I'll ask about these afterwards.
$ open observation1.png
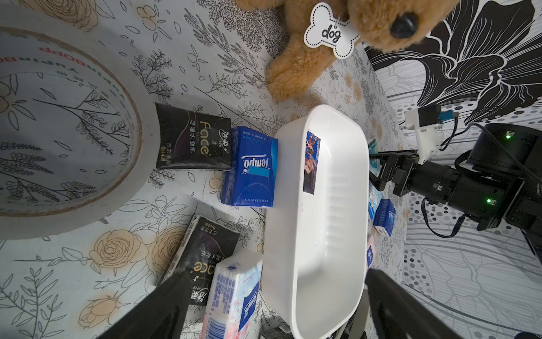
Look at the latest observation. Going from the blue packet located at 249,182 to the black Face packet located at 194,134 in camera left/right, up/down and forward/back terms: 41 millimeters to the left, 38 millimeters up and 31 millimeters back.
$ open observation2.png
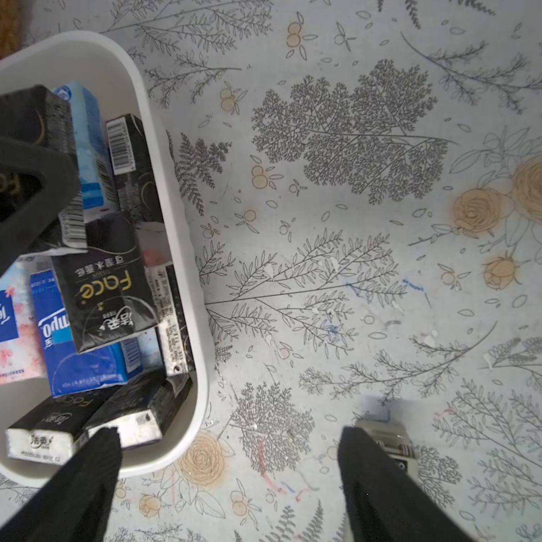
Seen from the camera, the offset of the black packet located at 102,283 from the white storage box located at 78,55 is 23 millimeters to the right, 126 millimeters down and 19 millimeters back.
